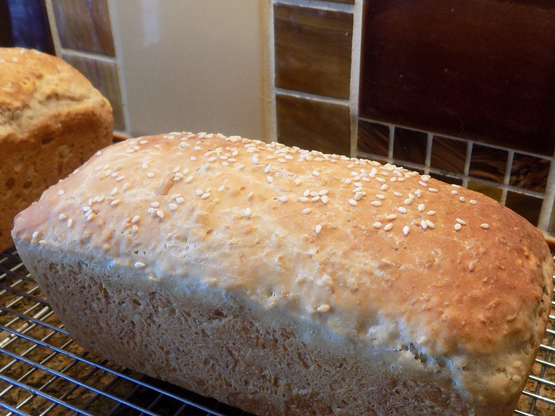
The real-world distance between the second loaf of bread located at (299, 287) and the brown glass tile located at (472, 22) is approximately 6.3 inches.
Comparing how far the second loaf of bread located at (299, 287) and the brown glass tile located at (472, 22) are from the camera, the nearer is the second loaf of bread.
